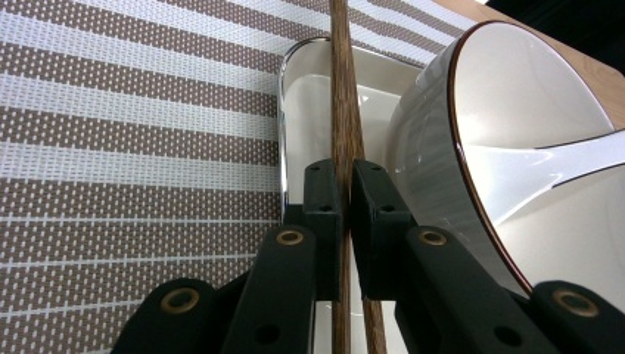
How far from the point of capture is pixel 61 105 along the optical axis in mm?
103

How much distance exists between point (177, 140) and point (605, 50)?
4.844 feet

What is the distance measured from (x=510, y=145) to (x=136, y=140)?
0.167m

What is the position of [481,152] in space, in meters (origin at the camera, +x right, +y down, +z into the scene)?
(0.076, -0.011, 0.143)

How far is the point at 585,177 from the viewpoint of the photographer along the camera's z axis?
145 millimetres

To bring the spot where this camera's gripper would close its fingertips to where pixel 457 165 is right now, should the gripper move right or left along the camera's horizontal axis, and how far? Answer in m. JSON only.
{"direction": "right", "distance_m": 0.029}

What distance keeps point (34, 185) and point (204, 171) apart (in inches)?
1.93

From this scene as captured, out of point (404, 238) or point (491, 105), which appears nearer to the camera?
point (404, 238)

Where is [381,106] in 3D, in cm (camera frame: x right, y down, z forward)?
(3.6, -3.7, 16.8)

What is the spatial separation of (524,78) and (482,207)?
0.303ft

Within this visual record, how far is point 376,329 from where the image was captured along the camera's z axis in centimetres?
8.9

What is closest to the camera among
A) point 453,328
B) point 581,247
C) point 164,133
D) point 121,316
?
point 453,328

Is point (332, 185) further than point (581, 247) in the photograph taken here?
No

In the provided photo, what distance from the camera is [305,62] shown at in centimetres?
14.2

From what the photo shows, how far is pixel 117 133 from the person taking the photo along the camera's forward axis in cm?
10.8

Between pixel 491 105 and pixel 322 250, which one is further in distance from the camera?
pixel 491 105

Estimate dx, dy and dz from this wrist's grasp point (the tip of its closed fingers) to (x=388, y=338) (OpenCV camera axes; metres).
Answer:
(0.018, 0.052, 0.004)

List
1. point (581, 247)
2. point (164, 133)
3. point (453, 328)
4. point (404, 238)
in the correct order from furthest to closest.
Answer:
point (581, 247), point (164, 133), point (404, 238), point (453, 328)

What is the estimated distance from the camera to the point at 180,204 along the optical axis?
0.112 m

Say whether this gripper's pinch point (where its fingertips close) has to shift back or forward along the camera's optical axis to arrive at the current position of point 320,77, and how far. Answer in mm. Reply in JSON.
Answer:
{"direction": "forward", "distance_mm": 41}

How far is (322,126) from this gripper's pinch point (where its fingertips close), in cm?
4.6

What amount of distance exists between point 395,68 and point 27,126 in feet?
0.496

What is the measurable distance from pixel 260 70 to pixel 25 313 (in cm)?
11.5

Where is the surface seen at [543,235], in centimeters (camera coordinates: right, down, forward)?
(11.2, 2.8, 15.4)

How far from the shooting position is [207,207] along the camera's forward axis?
11.5 centimetres

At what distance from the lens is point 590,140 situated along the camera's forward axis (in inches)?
5.31

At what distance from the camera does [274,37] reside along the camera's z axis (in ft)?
0.498
